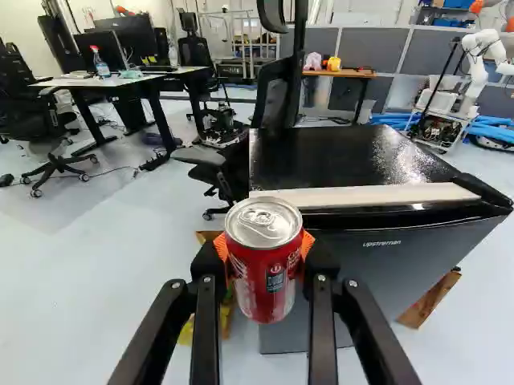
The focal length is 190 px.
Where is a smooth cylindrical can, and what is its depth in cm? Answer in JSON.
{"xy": [264, 281], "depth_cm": 14.0}
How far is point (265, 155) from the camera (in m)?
0.492
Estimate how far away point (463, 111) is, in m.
2.072
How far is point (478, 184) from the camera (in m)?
0.356
